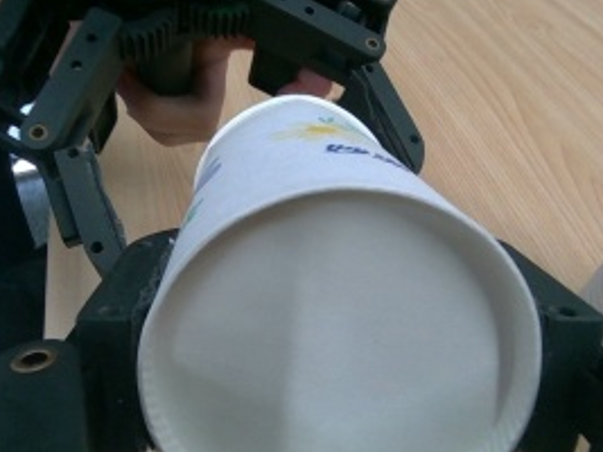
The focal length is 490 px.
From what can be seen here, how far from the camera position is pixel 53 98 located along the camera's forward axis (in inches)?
5.48

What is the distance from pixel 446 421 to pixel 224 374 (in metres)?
0.034

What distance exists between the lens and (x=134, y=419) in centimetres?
7.3

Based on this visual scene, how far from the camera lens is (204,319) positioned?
0.225 ft

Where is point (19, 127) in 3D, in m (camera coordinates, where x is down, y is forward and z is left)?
(-0.030, 0.146, 0.087)

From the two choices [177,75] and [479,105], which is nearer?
[177,75]

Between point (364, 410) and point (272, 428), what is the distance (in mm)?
14

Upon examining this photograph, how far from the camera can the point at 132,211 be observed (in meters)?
0.311

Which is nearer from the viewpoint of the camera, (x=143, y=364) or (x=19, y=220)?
(x=143, y=364)

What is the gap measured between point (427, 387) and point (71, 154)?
11.5 cm

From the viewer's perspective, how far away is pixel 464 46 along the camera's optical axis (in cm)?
40.9

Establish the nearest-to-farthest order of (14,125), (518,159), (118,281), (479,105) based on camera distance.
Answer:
(118,281)
(14,125)
(518,159)
(479,105)

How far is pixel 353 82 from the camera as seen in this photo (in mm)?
172

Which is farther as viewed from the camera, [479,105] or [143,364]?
[479,105]

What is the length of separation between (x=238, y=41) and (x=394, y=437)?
0.166m

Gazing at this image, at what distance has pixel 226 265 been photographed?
67mm

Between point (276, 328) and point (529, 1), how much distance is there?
480 mm

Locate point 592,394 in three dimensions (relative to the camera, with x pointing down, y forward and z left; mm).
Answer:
(25, 76, -44)

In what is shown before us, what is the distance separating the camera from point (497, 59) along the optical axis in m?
0.394

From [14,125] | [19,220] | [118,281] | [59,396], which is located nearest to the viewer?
[59,396]

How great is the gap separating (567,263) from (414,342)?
0.236 metres

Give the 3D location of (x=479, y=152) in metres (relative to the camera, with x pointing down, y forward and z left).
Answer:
(-0.048, 0.330, -0.116)

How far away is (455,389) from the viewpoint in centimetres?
7.4
